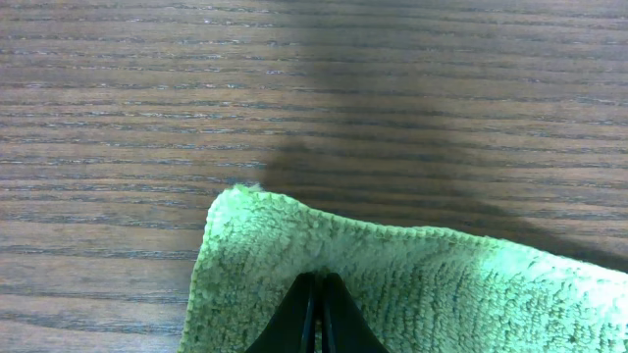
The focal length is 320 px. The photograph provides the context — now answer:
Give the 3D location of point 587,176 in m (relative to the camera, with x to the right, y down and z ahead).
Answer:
(0.094, 0.000, 0.110)

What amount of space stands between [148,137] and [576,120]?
0.498ft

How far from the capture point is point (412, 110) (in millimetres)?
113

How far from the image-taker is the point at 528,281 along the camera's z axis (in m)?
0.095

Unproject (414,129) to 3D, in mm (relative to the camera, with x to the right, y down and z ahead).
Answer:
(35, -17, 111)

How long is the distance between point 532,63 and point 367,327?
0.116 metres

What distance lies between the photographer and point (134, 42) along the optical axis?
0.381ft

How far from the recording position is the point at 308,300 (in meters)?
0.076

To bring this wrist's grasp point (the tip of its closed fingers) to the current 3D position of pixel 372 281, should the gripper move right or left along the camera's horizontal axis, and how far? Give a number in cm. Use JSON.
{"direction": "right", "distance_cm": 1.8}

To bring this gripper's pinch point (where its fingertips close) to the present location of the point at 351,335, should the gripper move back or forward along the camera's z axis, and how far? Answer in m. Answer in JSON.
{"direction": "back", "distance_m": 0.036}

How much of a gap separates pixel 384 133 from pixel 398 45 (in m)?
0.036

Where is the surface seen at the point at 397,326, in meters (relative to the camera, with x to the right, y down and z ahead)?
(0.024, 0.044, 0.094)

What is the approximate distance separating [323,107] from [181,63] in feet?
0.177

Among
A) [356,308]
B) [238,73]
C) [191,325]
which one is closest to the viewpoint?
[356,308]

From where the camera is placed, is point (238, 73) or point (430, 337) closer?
point (430, 337)

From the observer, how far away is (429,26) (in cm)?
12.0

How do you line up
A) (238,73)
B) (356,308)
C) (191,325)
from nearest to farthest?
(356,308)
(191,325)
(238,73)

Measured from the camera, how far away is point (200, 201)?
105 millimetres

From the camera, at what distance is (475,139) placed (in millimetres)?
111

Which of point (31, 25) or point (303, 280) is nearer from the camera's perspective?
point (303, 280)

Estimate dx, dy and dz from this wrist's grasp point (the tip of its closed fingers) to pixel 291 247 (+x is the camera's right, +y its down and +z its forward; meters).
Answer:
(-0.006, -0.013, 0.000)

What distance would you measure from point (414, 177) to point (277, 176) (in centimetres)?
4.6

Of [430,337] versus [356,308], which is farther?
[430,337]

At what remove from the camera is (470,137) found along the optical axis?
11.1 cm

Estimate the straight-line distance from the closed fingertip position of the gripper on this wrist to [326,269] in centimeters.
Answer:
0.7

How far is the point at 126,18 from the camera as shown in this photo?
0.118 metres
